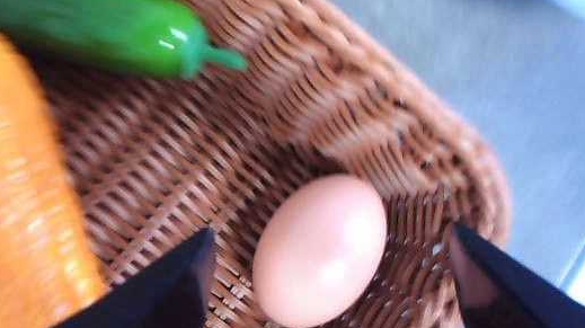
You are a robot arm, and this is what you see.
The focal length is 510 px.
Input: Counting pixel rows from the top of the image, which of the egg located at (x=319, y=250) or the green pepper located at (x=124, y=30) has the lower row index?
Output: the green pepper
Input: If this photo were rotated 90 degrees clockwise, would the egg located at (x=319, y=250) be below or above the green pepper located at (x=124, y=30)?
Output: below
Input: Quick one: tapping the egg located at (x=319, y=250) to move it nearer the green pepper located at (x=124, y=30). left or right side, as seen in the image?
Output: right
